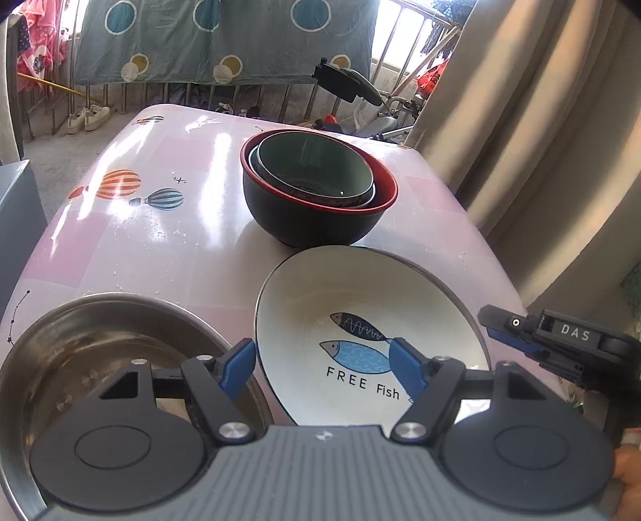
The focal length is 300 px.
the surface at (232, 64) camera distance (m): 1.338
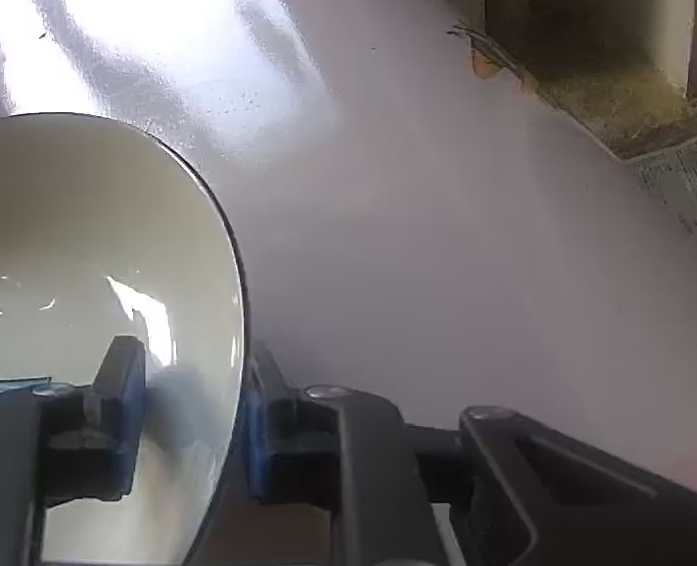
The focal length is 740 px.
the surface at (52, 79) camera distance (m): 0.289
